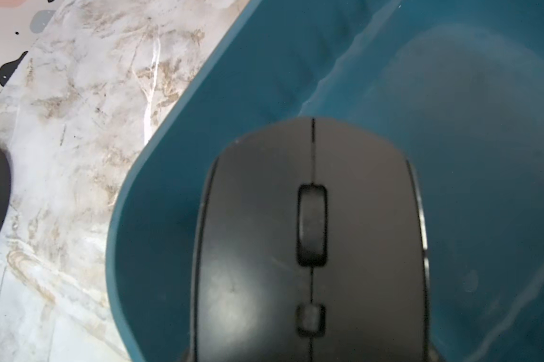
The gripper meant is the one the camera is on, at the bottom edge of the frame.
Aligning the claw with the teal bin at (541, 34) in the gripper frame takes eleven centimetres right and eight centimetres up.
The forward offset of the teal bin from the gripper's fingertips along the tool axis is ten centimetres.
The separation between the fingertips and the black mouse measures four centimetres.
